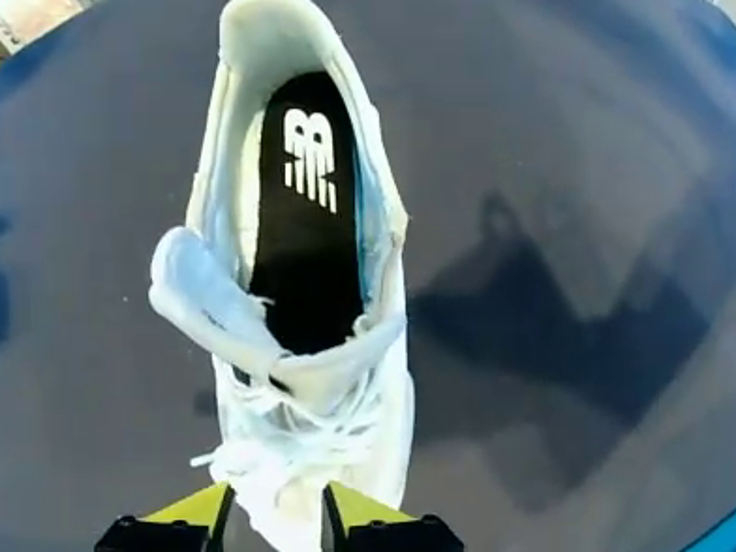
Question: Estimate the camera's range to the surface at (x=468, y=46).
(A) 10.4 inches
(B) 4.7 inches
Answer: A

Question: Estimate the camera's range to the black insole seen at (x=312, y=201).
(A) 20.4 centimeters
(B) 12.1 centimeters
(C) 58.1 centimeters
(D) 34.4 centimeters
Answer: A

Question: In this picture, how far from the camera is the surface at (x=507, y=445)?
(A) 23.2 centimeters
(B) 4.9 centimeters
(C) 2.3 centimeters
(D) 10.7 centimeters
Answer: A

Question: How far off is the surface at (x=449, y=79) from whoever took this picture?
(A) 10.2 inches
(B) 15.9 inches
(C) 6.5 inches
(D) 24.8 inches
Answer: A

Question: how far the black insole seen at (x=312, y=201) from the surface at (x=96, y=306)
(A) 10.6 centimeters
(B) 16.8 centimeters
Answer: B

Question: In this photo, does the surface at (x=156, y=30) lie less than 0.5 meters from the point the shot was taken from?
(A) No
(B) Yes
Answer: B

